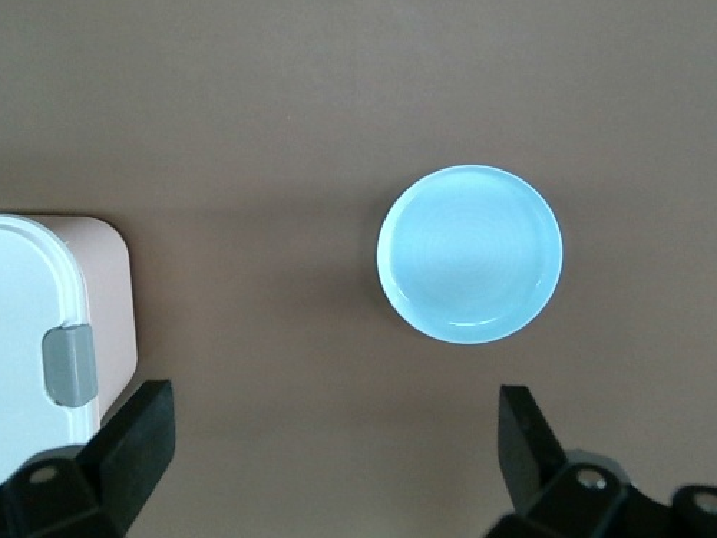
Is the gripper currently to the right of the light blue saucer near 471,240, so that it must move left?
No
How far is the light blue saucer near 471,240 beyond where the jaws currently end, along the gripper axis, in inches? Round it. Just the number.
16
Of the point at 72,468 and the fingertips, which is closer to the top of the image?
The fingertips
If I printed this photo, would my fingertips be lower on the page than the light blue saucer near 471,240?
Yes
